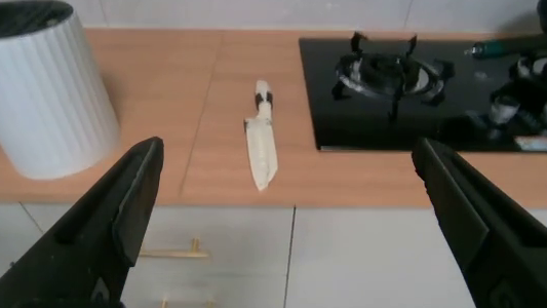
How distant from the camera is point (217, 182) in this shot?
0.455 meters

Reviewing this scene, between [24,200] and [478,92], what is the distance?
0.769 meters

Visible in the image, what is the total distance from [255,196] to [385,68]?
400mm

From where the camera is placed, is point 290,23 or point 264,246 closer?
point 264,246

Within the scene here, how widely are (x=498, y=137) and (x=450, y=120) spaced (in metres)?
0.075

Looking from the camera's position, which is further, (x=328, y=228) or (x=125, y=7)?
(x=125, y=7)

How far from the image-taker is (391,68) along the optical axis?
2.173 feet

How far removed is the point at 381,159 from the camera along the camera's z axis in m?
0.500

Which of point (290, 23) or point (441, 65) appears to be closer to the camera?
point (441, 65)

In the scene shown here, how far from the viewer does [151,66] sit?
2.264ft

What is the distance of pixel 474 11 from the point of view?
0.866m

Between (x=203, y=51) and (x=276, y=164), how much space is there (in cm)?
40.3

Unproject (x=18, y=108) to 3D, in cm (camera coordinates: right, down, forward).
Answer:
(-28.2, -5.1, 36.2)

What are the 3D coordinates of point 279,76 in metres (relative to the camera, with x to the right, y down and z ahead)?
(0.012, -0.155, 0.674)

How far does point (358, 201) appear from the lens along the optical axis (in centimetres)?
44.3

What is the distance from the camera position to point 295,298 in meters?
0.693

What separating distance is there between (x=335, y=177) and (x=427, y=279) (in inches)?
13.38

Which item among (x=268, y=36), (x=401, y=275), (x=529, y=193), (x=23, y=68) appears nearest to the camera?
(x=23, y=68)

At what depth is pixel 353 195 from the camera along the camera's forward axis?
44.8 cm

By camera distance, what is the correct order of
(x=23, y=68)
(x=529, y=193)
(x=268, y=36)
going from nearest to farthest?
(x=23, y=68), (x=529, y=193), (x=268, y=36)

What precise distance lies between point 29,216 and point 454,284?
74.1cm

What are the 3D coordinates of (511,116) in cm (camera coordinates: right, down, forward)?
(40.3, -6.4, 57.5)

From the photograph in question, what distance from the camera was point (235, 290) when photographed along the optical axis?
65.7 cm
